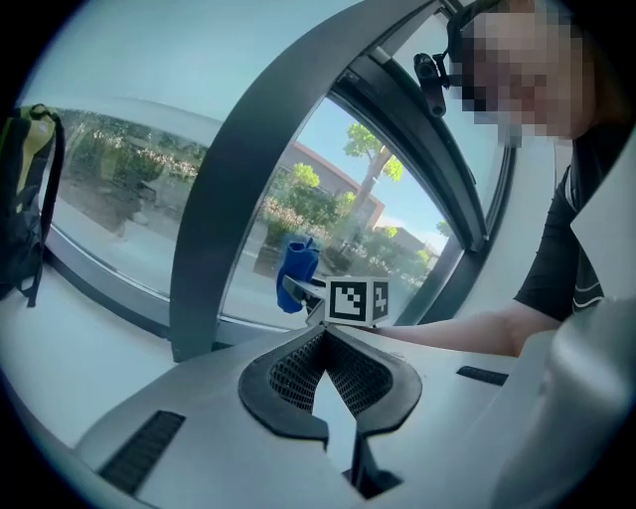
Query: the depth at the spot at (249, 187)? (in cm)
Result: 15.3 cm
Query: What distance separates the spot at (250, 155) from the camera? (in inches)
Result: 5.5 in
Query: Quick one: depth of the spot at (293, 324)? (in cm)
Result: 51.9 cm
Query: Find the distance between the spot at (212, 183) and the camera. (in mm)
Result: 136 mm
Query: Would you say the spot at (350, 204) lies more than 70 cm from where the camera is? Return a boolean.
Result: False
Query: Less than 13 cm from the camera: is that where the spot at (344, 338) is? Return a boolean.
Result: True
